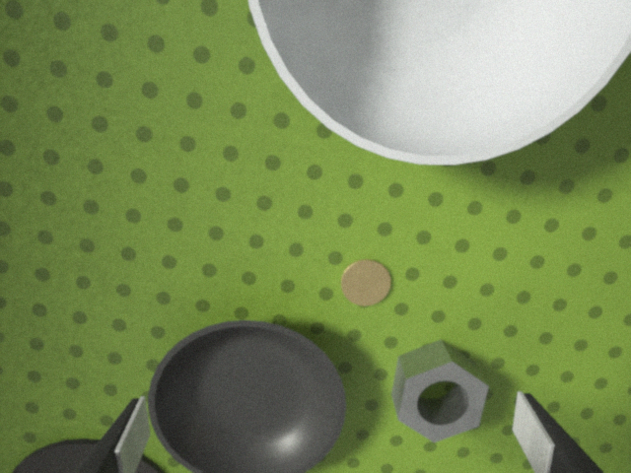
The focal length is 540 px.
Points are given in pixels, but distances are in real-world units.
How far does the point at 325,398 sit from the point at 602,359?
0.139 meters

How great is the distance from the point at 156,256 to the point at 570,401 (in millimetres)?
218

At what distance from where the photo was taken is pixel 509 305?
0.845ft

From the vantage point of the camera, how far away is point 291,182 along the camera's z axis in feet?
0.773

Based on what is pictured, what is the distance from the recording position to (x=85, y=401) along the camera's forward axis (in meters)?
0.269

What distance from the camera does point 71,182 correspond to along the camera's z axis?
0.233 m

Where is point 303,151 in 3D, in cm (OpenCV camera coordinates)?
(-0.5, -3.6, 23.1)

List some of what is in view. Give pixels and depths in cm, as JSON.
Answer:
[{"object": "nut", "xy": [444, 408], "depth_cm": 26.5}, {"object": "coin", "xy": [365, 282], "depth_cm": 25.0}, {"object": "bowl", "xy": [246, 400], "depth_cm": 26.6}]

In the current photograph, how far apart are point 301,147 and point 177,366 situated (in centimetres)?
11.5

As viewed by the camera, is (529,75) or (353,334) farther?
(353,334)

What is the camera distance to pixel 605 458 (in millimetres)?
288

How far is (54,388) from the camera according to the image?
266 millimetres

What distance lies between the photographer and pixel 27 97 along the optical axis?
0.726 ft

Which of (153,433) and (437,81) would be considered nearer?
(437,81)

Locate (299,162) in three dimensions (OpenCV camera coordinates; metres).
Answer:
(-0.007, -0.032, 0.233)

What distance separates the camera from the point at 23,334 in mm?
256

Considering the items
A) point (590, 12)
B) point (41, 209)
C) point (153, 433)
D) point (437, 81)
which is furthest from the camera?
point (153, 433)

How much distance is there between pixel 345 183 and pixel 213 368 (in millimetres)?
109
